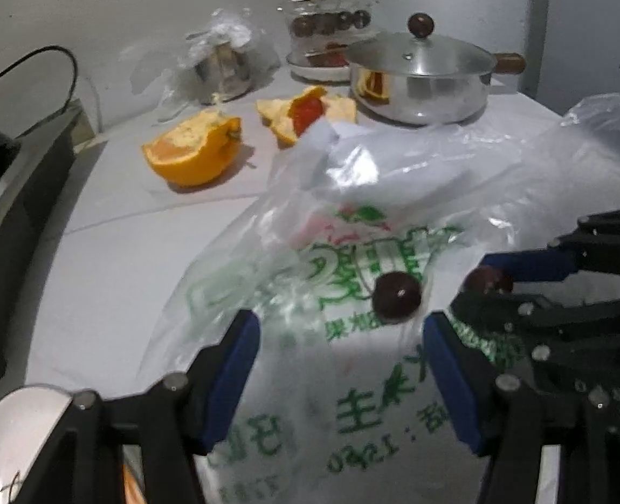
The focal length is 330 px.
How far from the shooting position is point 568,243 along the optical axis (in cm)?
13.3

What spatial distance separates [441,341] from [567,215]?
133mm

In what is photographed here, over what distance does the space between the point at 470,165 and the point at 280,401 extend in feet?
0.510

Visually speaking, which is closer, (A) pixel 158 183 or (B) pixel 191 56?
(A) pixel 158 183

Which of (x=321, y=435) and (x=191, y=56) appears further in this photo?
(x=191, y=56)

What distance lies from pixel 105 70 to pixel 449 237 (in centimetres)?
55.5

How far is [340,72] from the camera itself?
0.380m

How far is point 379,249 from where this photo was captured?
0.673 feet

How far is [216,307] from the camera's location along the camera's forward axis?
0.153 m

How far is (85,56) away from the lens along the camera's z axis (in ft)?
1.225

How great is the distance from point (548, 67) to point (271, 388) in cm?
62.5

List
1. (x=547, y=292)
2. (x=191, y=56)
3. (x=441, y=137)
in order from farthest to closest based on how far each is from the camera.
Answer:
(x=191, y=56) → (x=547, y=292) → (x=441, y=137)

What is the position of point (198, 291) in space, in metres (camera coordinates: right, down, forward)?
(-0.053, 0.019, 0.150)

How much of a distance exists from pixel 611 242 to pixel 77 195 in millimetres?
492

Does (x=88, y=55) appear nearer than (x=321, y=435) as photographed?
No

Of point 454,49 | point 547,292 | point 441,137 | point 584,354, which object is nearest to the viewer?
point 584,354

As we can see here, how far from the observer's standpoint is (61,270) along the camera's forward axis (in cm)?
24.8

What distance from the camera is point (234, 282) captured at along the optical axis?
0.151 m

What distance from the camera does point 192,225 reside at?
25.6 centimetres

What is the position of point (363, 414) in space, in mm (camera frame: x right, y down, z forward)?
(24, 79, 146)

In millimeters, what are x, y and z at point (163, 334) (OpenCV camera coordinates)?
(-75, 42, 153)

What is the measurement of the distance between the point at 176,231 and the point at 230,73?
0.876ft

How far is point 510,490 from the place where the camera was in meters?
0.041
